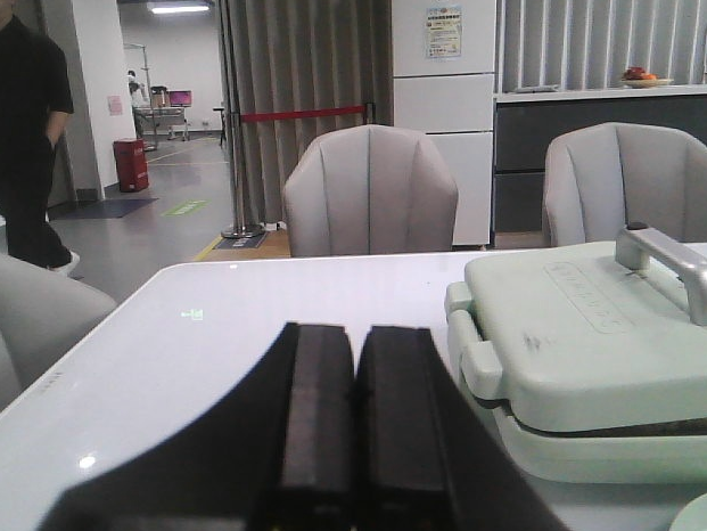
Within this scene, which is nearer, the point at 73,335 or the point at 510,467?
the point at 510,467

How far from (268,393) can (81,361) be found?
2.044ft

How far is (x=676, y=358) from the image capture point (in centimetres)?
35.5

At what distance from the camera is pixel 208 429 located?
0.079 metres

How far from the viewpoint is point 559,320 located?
420 mm

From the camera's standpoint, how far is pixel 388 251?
166.7cm

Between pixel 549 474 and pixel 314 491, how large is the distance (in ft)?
1.106

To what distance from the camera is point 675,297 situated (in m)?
0.412

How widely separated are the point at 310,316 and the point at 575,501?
0.407 m

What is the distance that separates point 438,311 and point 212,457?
25.80 inches

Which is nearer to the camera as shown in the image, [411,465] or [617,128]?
[411,465]

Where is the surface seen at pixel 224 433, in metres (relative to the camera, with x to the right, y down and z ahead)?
(-0.018, 0.023, 0.078)

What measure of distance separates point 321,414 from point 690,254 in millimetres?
405

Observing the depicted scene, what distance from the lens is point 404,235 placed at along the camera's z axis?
1.635 metres

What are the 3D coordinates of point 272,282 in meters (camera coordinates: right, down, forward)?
(-0.123, 0.025, 0.854)

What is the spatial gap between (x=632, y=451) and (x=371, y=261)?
604 millimetres

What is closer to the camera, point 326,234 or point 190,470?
point 190,470

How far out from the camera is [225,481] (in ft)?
0.224

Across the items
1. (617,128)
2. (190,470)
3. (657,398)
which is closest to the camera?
(190,470)

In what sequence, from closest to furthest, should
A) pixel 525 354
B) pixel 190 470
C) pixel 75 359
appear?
pixel 190 470, pixel 525 354, pixel 75 359

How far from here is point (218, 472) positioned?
0.070 meters

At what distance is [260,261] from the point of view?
959mm

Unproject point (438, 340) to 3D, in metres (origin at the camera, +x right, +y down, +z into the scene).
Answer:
(0.097, 0.084, 0.637)
